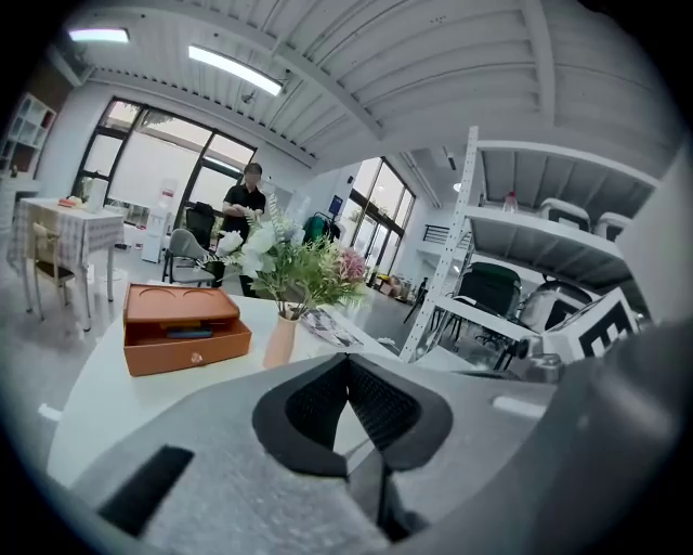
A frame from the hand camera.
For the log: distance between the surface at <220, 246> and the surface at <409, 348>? The surface at <220, 246> and the surface at <409, 348> sit about 749 mm from each other.
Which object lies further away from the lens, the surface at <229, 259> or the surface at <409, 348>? Of the pair the surface at <229, 259> and the surface at <409, 348>, the one farther out is the surface at <409, 348>.
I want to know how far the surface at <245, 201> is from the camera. Seen from the camera, the surface at <245, 201> lies at a depth of 1526 mm.
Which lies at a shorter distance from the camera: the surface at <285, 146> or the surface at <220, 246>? The nearer to the camera, of the surface at <285, 146> and the surface at <220, 246>, is the surface at <220, 246>.
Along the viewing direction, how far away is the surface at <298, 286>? The camera is separated from the surface at <298, 286> by 287 mm.
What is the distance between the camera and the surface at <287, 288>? Seen from the camera, the surface at <287, 288> lies at a depth of 280 mm.
